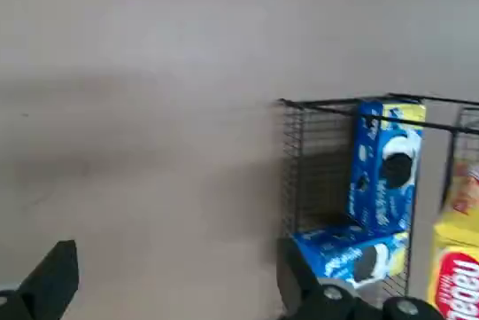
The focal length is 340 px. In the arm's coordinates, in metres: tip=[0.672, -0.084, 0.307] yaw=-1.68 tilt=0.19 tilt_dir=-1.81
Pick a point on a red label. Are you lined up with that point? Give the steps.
Red label: at (459, 288)
Where the gripper would land: (151, 132)
Error right in the picture ≈ 0.186 m
Error up in the picture ≈ -0.065 m
Picture right, in the arm's axes = (cos(yaw), sin(yaw)) = (cos(-1.68), sin(-1.68)) = (-0.109, -0.994)
Picture up, in the arm's axes = (-sin(yaw), cos(yaw)) = (0.994, -0.109)
Move = error right × picture right + error up × picture up = 0.186 × (-0.109, -0.994) + (-0.065) × (0.994, -0.109) = (-0.085, -0.178) m
Target = tip + move = (0.672, -0.084) + (-0.085, -0.178) = (0.587, -0.262) m
Distance to move = √((-0.085)² + (-0.178)²) = 0.197 m
Lined up (within 0.02 m)? 0.197 ≥ 0.02, so no
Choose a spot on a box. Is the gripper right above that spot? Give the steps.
Box: at (386, 145)
Where the gripper would land: (151, 132)
Error right in the picture ≈ 0.301 m
Error up in the picture ≈ -0.019 m
Picture right, in the arm's axes = (cos(yaw), sin(yaw)) = (cos(-1.68), sin(-1.68)) = (-0.109, -0.994)
Picture up, in the arm's axes = (-sin(yaw), cos(yaw)) = (0.994, -0.109)
Move = error right × picture right + error up × picture up = 0.301 × (-0.109, -0.994) + (-0.019) × (0.994, -0.109) = (-0.052, -0.297) m
Target = tip + move = (0.672, -0.084) + (-0.052, -0.297) = (0.620, -0.381) m
Distance to move = √((-0.052)² + (-0.297)²) = 0.302 m
Lined up (within 0.02 m)? 0.302 ≥ 0.02, so no
